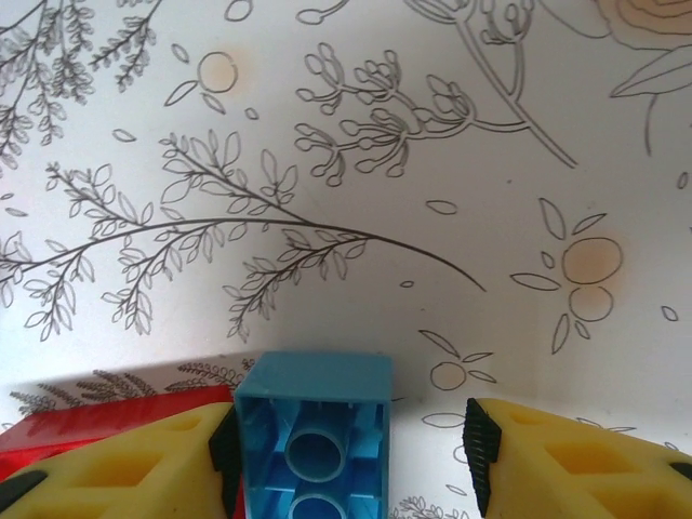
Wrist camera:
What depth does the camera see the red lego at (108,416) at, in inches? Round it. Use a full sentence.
The red lego at (108,416) appears at a camera distance of 4 inches.
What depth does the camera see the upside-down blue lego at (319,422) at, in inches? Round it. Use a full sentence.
The upside-down blue lego at (319,422) appears at a camera distance of 4 inches.
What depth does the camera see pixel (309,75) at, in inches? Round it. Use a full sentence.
Pixel (309,75) appears at a camera distance of 4 inches.
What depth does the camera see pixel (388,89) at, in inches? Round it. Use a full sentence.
Pixel (388,89) appears at a camera distance of 4 inches.
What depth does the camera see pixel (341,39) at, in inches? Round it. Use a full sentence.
Pixel (341,39) appears at a camera distance of 4 inches.
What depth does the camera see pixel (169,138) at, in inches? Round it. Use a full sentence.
Pixel (169,138) appears at a camera distance of 4 inches.
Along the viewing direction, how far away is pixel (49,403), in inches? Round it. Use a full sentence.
In this image, the depth of pixel (49,403) is roughly 5 inches.
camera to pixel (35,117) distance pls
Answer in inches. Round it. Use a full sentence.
Measured from the camera, pixel (35,117) is 4 inches away.
